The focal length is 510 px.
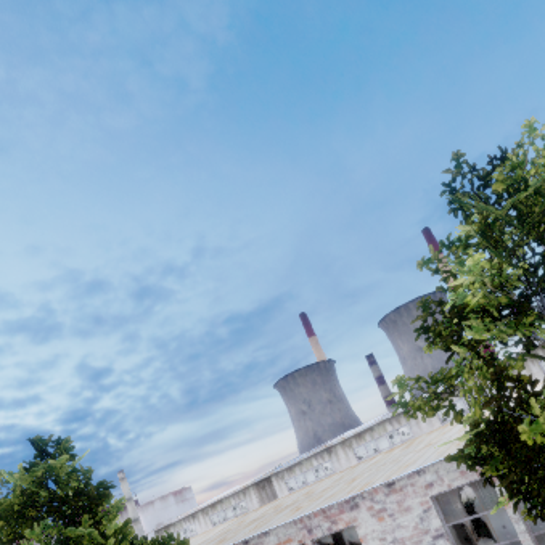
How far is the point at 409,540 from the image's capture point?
1225cm

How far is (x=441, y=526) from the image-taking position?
11.7m

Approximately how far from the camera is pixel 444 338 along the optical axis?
262 inches

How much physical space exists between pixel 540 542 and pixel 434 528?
31.9 ft

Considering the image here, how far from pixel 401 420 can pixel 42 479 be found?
88.7 ft

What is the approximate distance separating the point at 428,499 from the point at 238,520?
43.3 ft

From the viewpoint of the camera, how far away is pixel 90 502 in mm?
14409

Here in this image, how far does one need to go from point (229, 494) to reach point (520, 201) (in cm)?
4653

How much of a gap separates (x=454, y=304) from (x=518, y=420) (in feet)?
5.95

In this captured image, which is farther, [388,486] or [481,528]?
[481,528]

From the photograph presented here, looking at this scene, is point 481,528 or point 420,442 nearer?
point 420,442

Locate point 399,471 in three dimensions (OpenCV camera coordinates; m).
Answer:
(3.47, 5.47, 13.03)

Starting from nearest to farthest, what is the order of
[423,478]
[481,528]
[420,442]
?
1. [423,478]
2. [420,442]
3. [481,528]

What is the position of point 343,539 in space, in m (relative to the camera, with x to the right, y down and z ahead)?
(4.05, 15.29, 27.22)

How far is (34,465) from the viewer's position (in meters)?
14.2

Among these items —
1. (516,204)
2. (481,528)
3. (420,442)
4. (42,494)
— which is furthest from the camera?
(481,528)

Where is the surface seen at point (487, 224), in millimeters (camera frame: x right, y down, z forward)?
(2962, -620, 6805)

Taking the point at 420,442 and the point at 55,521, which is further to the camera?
the point at 420,442

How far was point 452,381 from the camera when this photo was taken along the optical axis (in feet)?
24.1

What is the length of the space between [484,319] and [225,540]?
592 inches

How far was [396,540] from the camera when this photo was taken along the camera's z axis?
12490 millimetres

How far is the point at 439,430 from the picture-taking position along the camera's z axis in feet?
56.2

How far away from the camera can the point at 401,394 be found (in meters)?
6.79
